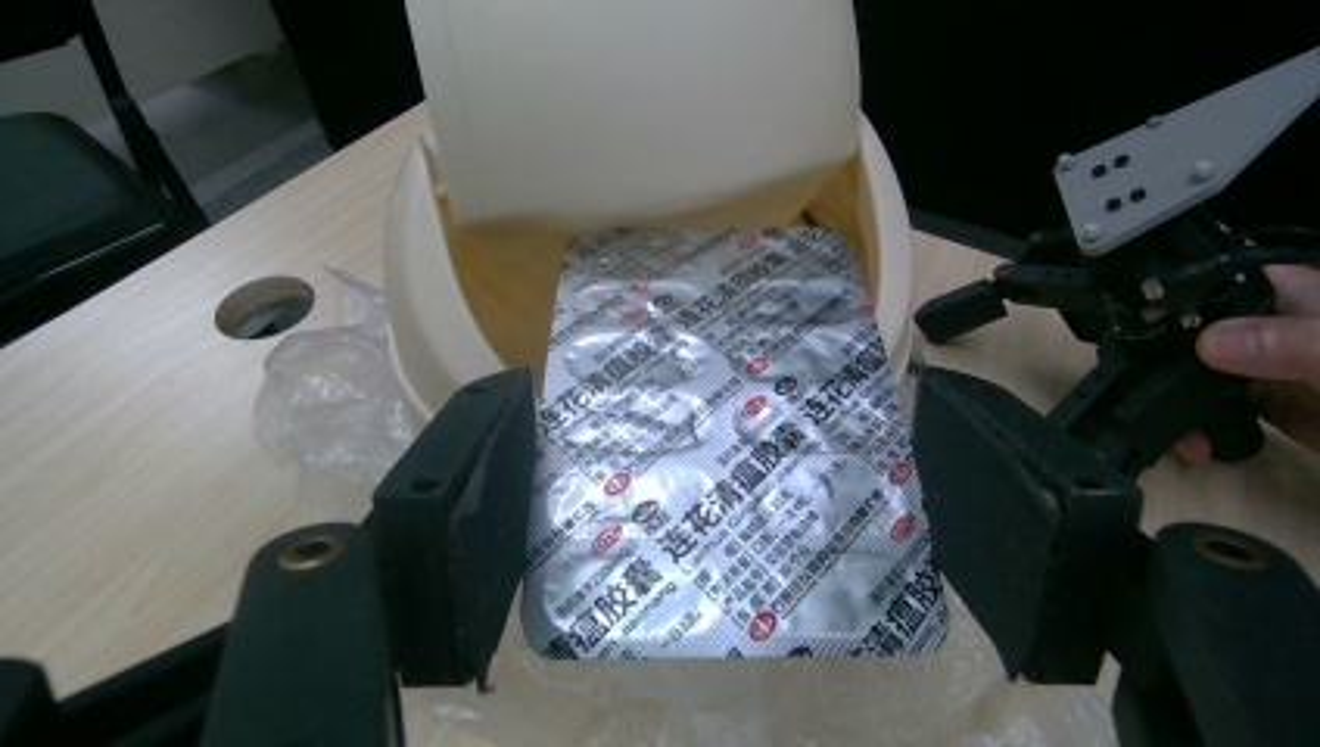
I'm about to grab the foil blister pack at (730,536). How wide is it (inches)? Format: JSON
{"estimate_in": 2.1}
